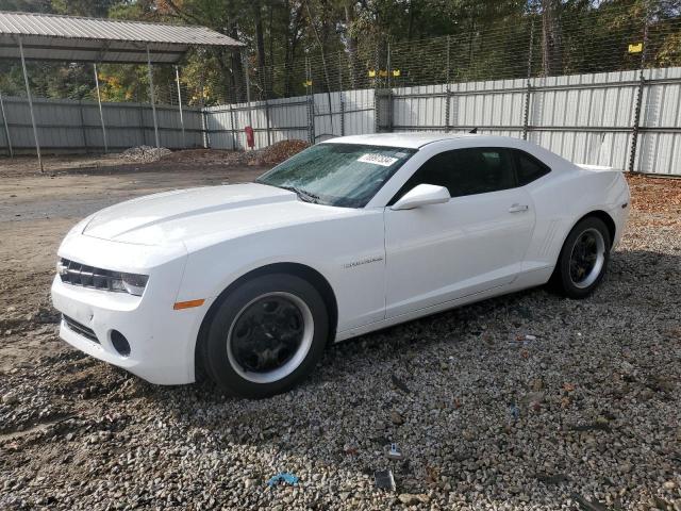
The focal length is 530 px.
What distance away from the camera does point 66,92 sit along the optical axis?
4947 centimetres

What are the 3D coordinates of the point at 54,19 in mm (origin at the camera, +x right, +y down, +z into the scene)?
(-11094, -9152, 20734)

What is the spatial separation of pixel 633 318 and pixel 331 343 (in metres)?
2.63

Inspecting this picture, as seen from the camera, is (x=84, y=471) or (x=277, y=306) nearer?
(x=84, y=471)

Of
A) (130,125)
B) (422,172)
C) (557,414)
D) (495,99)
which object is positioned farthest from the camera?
(130,125)

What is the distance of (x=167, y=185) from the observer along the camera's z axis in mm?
14062

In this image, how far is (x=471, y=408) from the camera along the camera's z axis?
3.09 meters

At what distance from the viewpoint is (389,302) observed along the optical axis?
11.6 feet

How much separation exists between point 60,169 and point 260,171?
7782 mm

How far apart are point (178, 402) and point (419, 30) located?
99.4 ft

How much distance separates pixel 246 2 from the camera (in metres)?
30.5

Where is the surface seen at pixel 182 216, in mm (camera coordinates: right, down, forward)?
(-972, -239, 3285)

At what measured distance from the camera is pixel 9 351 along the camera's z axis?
379 centimetres

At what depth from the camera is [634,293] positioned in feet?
16.2

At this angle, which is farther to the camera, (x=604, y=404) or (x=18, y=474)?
(x=604, y=404)

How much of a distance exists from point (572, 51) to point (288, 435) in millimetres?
15808

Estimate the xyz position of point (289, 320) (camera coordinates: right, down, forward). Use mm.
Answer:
(-303, 393, 3203)

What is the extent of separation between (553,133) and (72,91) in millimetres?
47645

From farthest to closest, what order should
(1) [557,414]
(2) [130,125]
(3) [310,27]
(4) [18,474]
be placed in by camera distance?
(3) [310,27], (2) [130,125], (1) [557,414], (4) [18,474]

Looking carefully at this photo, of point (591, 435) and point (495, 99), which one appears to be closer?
point (591, 435)

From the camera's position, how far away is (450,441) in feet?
9.13

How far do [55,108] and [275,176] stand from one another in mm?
27310

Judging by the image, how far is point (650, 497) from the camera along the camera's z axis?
2.38 metres
